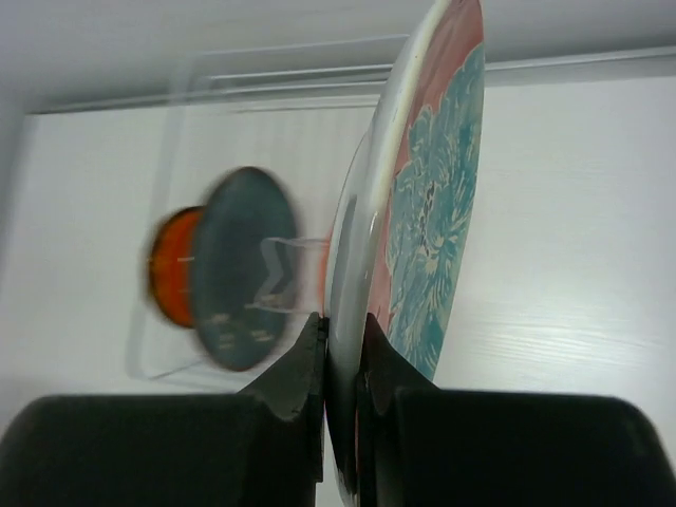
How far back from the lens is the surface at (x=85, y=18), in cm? I'd say 51 cm.
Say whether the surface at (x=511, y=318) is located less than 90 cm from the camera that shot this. yes
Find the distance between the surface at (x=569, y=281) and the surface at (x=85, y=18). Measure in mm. ~663 mm
